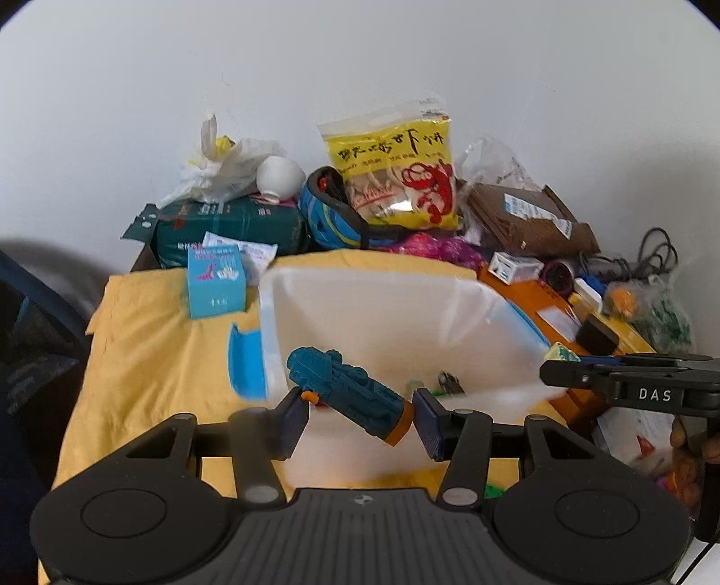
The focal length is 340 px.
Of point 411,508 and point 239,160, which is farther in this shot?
point 239,160

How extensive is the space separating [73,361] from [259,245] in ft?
1.418

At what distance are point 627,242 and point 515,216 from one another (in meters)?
0.273

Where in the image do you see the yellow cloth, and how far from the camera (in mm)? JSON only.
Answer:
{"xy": [143, 359], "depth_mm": 308}

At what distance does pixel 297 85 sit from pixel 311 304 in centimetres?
48.6

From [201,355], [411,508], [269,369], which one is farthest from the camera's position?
[201,355]

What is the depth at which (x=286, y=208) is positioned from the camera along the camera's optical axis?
1.882ft

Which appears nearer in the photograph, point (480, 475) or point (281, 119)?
point (480, 475)

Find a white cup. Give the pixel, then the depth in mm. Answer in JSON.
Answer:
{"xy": [278, 175], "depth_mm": 548}

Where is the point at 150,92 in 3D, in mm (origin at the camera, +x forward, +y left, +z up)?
(442, 404, 441)

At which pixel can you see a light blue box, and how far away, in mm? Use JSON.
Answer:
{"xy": [215, 281], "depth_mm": 392}

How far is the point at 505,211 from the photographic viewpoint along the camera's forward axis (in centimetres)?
55.0

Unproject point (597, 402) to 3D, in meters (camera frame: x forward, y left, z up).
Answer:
(0.378, -0.337, -0.117)

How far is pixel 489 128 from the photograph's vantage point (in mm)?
637

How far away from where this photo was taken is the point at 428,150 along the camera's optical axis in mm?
576

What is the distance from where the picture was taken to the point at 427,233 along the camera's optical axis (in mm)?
612

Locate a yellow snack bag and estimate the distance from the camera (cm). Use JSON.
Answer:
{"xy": [395, 175], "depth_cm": 57.8}

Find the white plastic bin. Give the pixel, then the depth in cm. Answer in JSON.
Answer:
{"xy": [381, 315], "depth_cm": 36.3}

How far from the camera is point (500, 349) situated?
0.349 meters

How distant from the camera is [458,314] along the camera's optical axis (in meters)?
0.390

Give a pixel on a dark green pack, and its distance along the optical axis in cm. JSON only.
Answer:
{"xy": [229, 224], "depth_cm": 49.9}

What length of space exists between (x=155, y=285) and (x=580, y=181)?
0.900 meters

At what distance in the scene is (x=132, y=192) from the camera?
55.8 centimetres
